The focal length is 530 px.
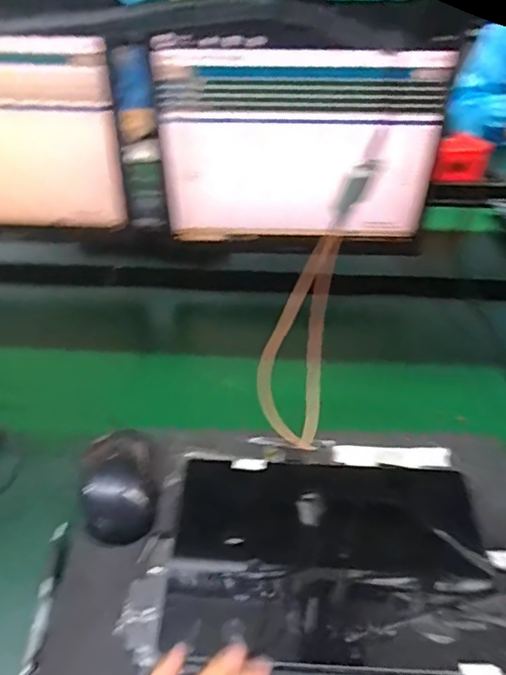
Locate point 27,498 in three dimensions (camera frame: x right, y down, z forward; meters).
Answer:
(-0.205, 0.146, 0.483)

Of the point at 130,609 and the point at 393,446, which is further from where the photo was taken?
the point at 393,446

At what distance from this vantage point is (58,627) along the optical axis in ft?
1.31

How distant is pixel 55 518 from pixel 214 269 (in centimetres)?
48.0

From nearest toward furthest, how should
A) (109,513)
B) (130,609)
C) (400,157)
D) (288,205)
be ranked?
1. (130,609)
2. (109,513)
3. (400,157)
4. (288,205)

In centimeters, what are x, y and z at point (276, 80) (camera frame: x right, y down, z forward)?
(2.8, -31.1, 64.3)

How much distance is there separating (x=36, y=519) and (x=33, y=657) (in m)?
0.11

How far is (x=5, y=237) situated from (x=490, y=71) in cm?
116.7

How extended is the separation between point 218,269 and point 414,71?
0.41 metres

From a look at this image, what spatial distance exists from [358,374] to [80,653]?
0.41 m

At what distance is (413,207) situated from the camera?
713 mm

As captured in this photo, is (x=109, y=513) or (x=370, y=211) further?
(x=370, y=211)

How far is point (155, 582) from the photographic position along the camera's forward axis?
0.41 metres

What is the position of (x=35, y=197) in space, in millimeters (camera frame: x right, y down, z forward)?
(-302, -194, 739)

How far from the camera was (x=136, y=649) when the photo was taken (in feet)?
1.24

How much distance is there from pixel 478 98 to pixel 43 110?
1.01 m

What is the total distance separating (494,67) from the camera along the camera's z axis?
1.27 meters

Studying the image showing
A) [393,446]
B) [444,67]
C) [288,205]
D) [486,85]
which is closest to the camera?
[393,446]

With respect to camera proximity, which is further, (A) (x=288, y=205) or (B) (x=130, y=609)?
(A) (x=288, y=205)

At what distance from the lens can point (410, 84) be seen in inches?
25.01

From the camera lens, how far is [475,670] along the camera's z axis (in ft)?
1.19

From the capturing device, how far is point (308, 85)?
0.65 meters

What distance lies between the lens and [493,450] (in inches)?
20.26
